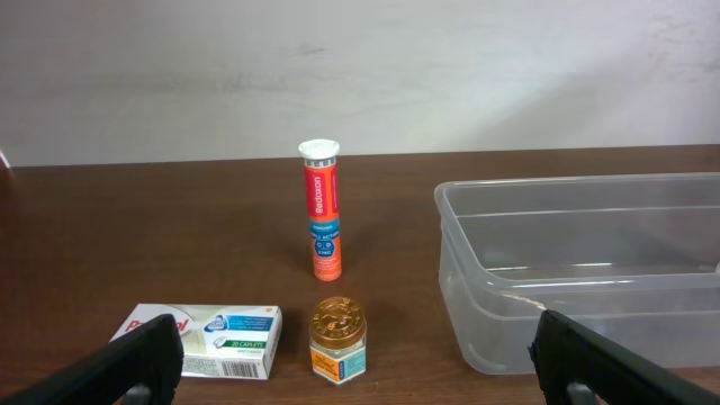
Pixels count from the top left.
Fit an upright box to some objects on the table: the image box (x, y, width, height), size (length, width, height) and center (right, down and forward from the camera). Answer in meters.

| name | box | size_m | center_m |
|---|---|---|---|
| small jar with lid | [310, 297, 57, 88] | [0.037, 0.034, 0.052] | [-0.015, 0.103, 0.259] |

